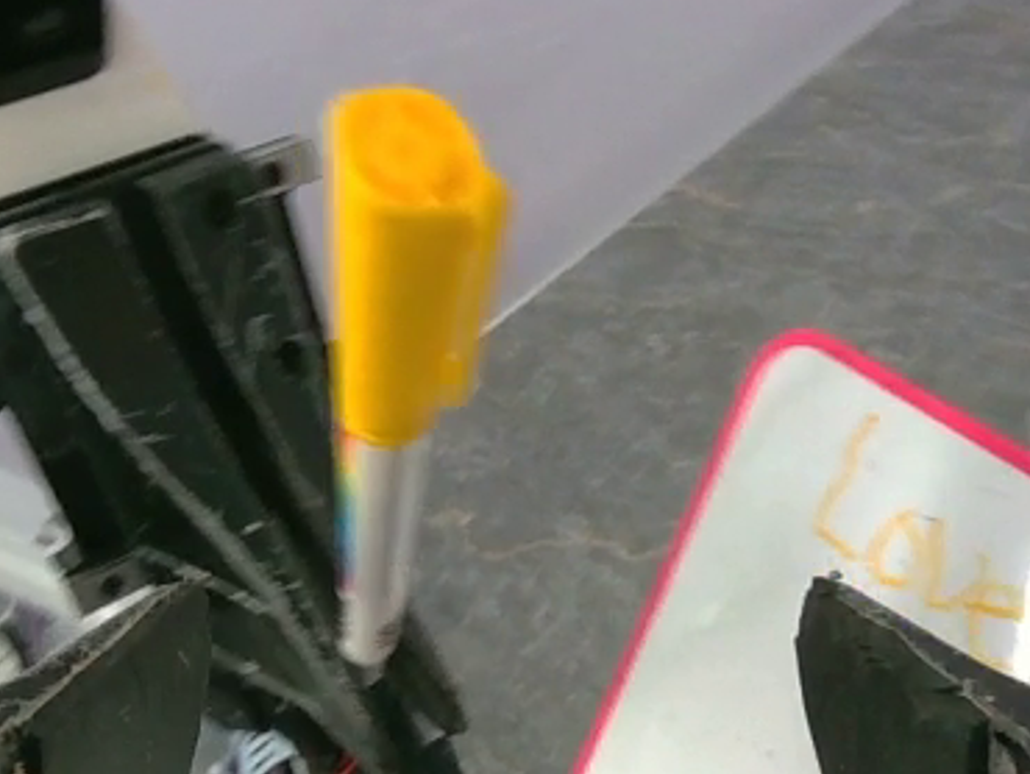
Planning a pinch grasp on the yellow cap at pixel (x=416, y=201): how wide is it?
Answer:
Roughly 1.5 centimeters.
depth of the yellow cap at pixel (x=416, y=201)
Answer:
8.7 centimeters from the camera.
